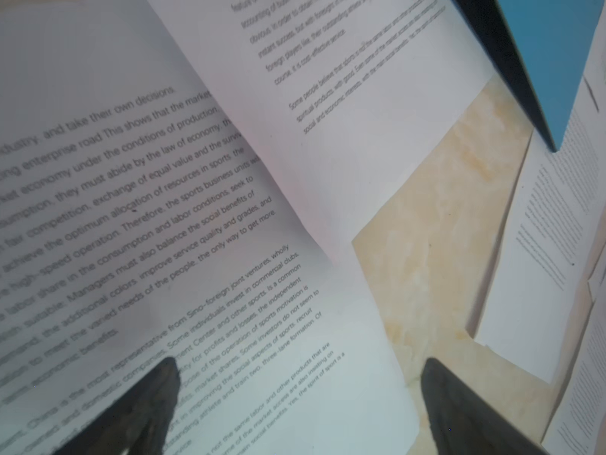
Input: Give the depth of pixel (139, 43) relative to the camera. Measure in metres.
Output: 0.097
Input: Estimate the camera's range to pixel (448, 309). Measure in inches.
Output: 8.0
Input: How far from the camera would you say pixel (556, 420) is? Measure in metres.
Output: 0.333
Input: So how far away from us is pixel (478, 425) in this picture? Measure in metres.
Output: 0.065
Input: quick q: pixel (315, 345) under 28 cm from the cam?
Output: Yes.
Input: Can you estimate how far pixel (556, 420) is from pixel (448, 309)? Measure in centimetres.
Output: 29.9
